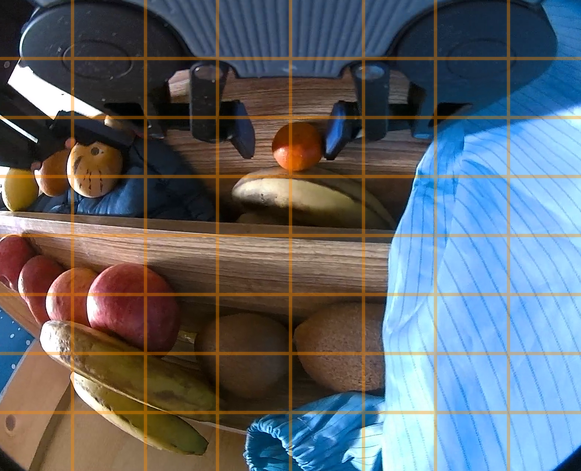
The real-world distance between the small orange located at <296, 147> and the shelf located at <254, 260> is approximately 6.5 cm.
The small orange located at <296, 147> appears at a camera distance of 14.5 cm.
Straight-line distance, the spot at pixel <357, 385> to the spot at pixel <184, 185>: 17.0 cm.
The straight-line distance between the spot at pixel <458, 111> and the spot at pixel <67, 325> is 20.9 cm.
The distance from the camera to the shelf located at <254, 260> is 14.2 cm.
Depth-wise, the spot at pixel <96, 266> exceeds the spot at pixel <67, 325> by 7.1 cm.
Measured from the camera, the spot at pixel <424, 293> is 8.9 cm away.
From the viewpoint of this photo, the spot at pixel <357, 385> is 11.8 cm away.
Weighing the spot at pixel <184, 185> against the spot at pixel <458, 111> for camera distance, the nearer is the spot at pixel <458, 111>.
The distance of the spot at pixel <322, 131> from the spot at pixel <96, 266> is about 20.2 cm.
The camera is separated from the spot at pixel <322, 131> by 15.9 cm.
